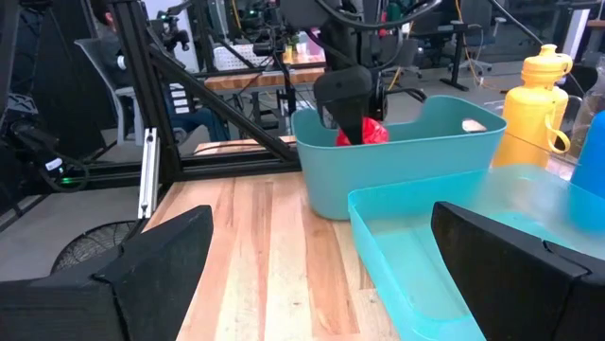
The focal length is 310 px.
Required end-effector translation to the pull-tab lid at (549, 64)? (in mm) Roughly is fine.
right 306 millimetres, then up 44 millimetres, then forward 311 millimetres
